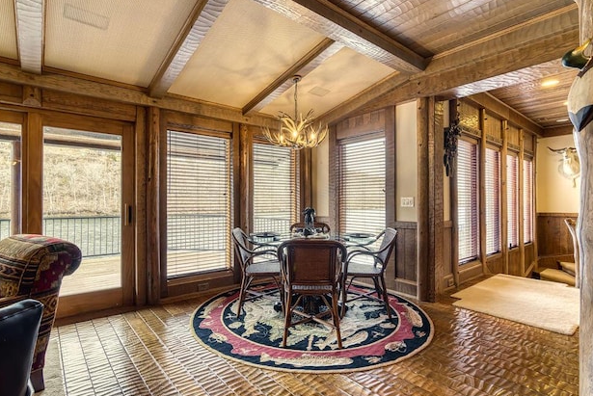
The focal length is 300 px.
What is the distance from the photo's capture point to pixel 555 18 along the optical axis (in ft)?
8.53

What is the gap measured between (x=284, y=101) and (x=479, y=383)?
3808 millimetres

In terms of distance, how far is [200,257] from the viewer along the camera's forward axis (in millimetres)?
4058

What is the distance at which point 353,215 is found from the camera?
4.67 meters

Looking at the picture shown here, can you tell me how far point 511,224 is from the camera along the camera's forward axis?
578 centimetres

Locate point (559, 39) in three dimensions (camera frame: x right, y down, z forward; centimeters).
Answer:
(225, -136, 263)

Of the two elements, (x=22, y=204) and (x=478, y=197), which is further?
(x=478, y=197)

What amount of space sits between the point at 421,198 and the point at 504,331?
159 cm

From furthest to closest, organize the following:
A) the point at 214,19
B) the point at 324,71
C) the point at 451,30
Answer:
1. the point at 324,71
2. the point at 451,30
3. the point at 214,19

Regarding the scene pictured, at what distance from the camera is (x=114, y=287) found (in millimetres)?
3489

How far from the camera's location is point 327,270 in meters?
2.60

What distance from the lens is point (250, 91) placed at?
156 inches

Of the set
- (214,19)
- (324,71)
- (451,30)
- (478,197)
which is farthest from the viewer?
(478,197)

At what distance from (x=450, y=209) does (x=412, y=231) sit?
740mm

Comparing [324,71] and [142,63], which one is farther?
[324,71]

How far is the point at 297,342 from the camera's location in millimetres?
2611

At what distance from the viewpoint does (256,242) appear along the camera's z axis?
3076mm

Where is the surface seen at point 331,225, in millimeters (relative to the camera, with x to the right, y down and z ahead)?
(550, 445, 4842)

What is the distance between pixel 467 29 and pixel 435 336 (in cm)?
287

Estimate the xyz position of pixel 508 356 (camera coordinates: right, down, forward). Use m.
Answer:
(1.68, 1.25, 2.42)

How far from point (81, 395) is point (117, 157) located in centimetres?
247

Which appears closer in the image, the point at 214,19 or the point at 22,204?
the point at 214,19

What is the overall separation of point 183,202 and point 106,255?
1.05m
